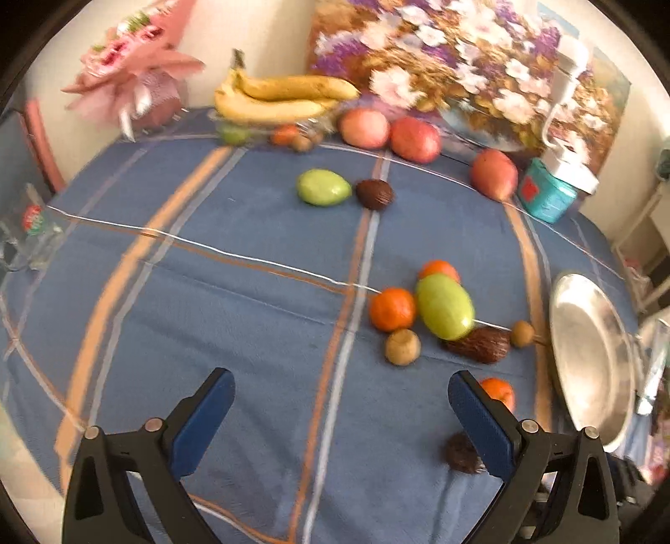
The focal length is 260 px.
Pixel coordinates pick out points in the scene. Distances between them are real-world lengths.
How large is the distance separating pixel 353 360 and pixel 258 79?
1.282ft

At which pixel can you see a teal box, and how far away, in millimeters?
(549, 197), 281 millimeters

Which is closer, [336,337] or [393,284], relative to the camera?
[336,337]

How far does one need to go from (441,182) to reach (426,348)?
243 millimetres

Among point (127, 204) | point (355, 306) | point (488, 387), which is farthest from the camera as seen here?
point (127, 204)

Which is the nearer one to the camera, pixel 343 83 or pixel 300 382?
pixel 300 382

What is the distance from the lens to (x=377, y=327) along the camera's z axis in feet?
0.615

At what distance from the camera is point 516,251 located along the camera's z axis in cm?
26.0

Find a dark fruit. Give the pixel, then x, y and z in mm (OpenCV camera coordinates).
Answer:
[375,193], at (38, -103, 249)

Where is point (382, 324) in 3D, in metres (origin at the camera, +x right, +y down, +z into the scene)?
(0.032, 0.022, 0.182)

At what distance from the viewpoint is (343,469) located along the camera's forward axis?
141mm

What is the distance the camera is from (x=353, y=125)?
303 mm

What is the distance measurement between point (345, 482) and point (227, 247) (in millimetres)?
214

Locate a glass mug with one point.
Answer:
(29,243)

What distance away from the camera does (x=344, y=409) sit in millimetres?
163

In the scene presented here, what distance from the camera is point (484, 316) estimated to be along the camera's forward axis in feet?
0.701

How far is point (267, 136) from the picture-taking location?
296 mm

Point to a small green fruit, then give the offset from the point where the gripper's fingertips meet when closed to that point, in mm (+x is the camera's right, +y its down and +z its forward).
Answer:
[323, 186], offset (-15, -140, 108)

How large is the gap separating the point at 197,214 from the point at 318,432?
0.241 meters

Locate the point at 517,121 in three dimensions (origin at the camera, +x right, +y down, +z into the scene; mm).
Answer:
(295, -284, 274)

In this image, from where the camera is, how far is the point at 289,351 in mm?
179
